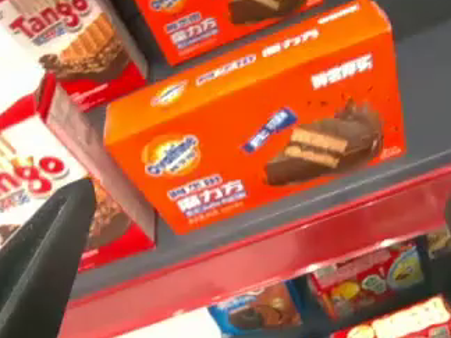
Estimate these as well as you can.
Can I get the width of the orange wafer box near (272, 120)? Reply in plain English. For the orange wafer box near (272, 120), the width is 11.2 cm.
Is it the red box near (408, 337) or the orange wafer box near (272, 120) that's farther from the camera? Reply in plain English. Of the two, the red box near (408, 337) and the orange wafer box near (272, 120), the farther is the red box.
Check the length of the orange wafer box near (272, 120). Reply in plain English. The maximum extent of the orange wafer box near (272, 120) is roughly 18.5 cm.
